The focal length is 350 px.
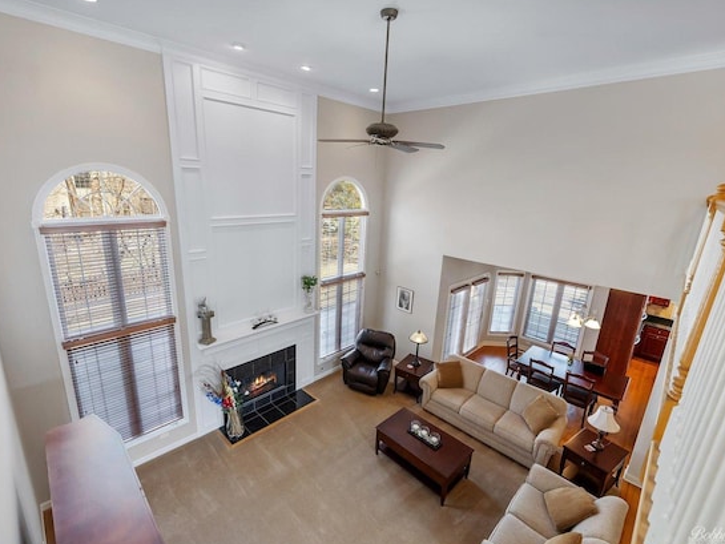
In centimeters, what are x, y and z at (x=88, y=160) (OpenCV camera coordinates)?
(-314, -128, 382)

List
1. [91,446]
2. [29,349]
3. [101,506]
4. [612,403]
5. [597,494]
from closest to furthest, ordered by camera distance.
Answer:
[101,506] → [91,446] → [29,349] → [597,494] → [612,403]

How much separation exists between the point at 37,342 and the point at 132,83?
10.5ft

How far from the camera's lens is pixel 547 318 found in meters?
9.47

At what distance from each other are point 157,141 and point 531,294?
9182 millimetres

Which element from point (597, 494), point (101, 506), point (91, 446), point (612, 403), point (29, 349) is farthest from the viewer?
point (612, 403)

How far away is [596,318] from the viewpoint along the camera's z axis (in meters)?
8.55

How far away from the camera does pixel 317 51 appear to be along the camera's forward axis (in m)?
4.37

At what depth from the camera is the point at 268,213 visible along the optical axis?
5.66 m

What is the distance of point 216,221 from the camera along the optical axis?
5.01 metres

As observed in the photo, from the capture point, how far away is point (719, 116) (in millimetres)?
4199

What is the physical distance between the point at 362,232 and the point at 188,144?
384 centimetres

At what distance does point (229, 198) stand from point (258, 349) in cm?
256

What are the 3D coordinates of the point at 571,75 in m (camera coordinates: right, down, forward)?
(2.84, -2.70, 4.94)

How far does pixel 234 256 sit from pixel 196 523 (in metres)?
3.54

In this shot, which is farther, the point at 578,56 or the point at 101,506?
the point at 578,56

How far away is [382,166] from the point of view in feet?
24.5

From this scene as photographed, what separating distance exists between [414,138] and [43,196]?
231 inches

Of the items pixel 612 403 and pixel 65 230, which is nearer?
pixel 65 230

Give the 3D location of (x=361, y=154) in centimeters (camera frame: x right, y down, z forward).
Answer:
(-5, -233, 695)

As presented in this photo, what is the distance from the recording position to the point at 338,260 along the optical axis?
712 cm

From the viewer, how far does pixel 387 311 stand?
8.11m

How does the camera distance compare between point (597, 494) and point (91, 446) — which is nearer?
point (91, 446)
